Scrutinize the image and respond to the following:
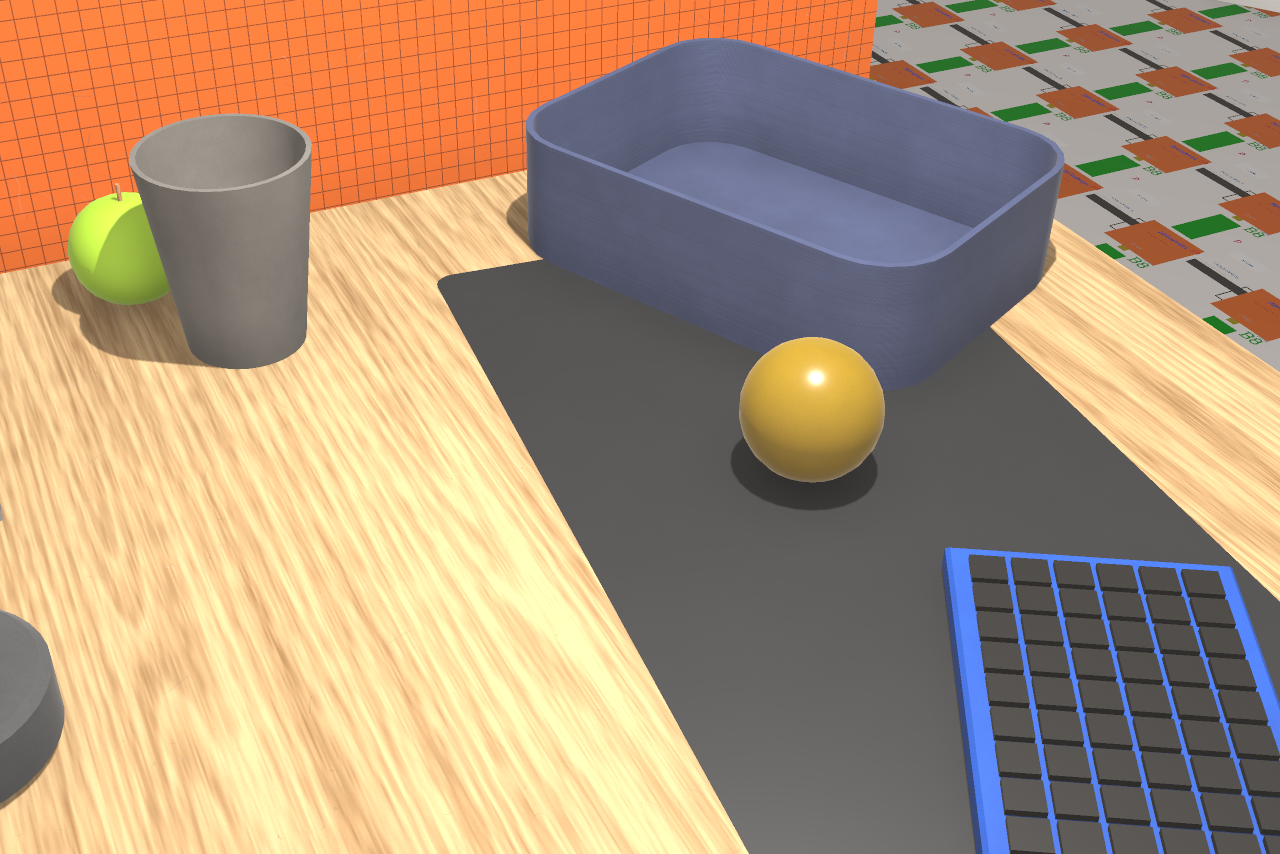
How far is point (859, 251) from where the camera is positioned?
96.8cm

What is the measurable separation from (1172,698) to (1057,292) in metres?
0.35

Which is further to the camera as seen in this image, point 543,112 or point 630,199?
point 543,112

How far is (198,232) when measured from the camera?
0.79 meters

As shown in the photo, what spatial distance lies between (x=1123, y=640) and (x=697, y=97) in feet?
1.75

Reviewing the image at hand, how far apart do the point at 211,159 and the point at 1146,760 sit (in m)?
0.56

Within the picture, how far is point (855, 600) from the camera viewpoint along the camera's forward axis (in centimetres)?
71.1

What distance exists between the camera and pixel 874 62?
312.0 centimetres

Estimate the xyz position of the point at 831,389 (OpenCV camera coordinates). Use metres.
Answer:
(0.090, -0.018, 0.737)

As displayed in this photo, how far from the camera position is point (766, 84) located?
1048 millimetres

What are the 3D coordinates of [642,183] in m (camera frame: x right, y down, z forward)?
(0.001, -0.135, 0.875)

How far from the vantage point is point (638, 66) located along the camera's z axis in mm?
1013

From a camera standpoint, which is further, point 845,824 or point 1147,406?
point 1147,406

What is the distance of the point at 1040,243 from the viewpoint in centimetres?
92.0

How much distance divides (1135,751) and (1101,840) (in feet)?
0.18

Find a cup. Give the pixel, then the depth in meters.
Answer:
(231,232), 0.793 meters

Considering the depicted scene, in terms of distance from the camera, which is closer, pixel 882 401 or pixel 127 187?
pixel 882 401

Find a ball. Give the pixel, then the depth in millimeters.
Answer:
[811,409], 735 millimeters

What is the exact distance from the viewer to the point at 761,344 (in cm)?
87.3
